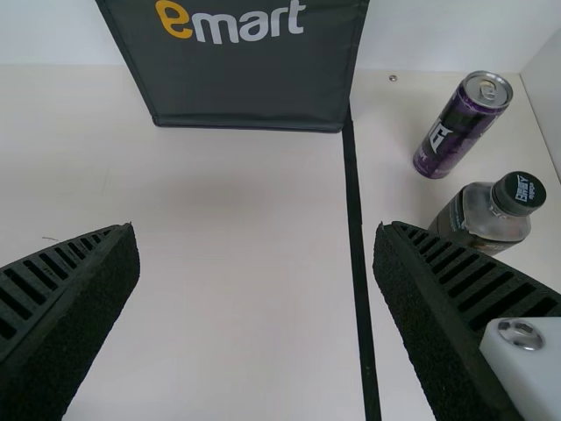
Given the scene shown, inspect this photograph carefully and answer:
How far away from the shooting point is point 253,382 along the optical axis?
1.265 ft

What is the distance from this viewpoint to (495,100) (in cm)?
37.4

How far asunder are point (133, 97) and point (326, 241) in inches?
15.30

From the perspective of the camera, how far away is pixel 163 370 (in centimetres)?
38.9

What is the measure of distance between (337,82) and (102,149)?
0.357 m

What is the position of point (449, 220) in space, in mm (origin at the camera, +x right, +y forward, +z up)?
(187, 382, -12)

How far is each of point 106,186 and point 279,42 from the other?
0.311m

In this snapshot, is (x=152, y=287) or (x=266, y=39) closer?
(x=266, y=39)

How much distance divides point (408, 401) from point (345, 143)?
350 millimetres

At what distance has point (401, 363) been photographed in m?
0.397

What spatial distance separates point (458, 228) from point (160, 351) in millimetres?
359

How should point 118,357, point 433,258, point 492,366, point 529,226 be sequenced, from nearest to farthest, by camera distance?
point 492,366, point 433,258, point 529,226, point 118,357

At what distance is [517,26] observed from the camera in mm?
522

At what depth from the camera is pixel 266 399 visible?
14.93 inches

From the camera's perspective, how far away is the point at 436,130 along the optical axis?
437 millimetres

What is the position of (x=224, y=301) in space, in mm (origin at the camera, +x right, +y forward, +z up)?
(-69, 424, -112)

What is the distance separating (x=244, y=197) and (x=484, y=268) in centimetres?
41.6

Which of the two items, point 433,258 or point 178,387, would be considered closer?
point 433,258

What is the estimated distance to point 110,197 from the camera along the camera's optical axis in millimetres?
482

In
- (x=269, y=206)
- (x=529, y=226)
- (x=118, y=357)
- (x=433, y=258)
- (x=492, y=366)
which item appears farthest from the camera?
(x=269, y=206)

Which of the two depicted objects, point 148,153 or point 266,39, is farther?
point 148,153

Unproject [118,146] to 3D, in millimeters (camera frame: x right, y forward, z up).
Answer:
(-246, 519, 97)

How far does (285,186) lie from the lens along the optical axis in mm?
493
